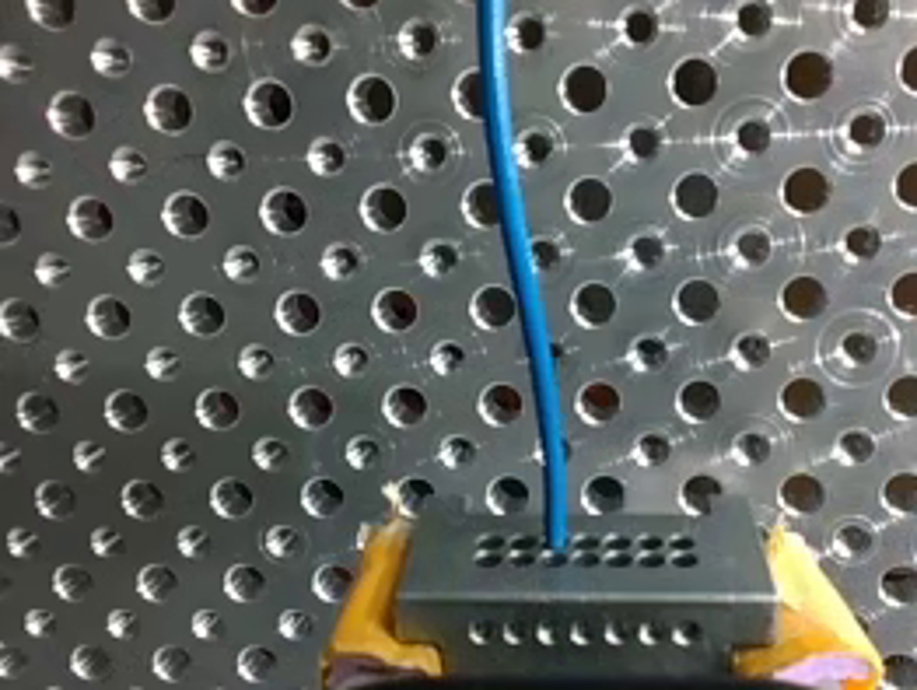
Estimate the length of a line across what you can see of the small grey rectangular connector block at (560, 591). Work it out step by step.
Physical span ≈ 4.1 cm
Edge pixels: (400, 593), (774, 589)
Span in the image = √((774 − 400)² + (593 − 589)²) = 374 px
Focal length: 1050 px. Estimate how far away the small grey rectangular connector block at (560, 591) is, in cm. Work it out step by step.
Depth = focal length × physical span / span in the image = 1050 × 4.1 / 374 = 11.5 cm
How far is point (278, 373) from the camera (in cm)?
21.7
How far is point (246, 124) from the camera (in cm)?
20.3
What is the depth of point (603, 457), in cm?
21.5
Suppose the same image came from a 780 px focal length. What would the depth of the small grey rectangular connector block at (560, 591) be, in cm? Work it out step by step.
Depth = focal length × physical span / span in the image = 780 × 4.1 / 374 = 8.6 cm
